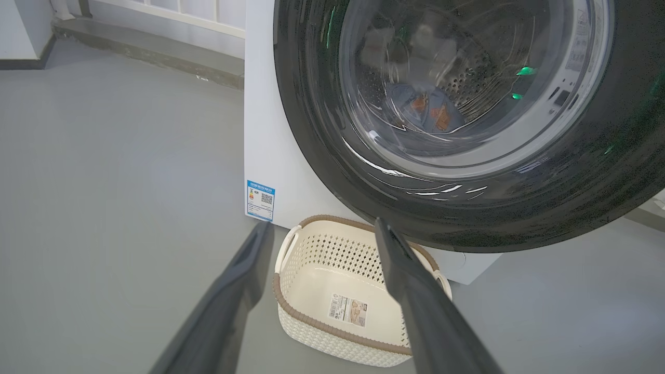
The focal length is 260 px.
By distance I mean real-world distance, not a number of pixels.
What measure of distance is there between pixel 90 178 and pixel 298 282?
1.917ft

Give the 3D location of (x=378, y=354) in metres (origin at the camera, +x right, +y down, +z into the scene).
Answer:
(0.071, 0.251, 0.357)

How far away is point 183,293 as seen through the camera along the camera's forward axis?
0.474m

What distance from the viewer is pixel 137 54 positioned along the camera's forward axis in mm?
1130

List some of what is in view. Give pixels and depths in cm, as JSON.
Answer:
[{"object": "blue energy label", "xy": [260, 199], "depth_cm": 58.2}]

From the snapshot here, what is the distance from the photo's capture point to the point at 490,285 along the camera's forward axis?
62.9cm

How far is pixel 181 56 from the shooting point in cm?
111.5

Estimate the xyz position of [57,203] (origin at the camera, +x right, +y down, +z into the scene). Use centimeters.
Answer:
(-61.5, 5.6, 55.1)

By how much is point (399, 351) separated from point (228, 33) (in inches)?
51.49

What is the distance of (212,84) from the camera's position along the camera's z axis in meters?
1.165

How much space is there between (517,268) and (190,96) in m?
1.284

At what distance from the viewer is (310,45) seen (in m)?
0.352

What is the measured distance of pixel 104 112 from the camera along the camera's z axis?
825 mm

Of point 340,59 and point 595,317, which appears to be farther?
point 595,317

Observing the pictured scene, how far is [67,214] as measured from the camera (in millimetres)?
538

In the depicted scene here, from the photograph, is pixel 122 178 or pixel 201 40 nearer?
pixel 122 178

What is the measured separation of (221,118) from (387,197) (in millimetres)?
782

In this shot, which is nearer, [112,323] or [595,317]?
[112,323]
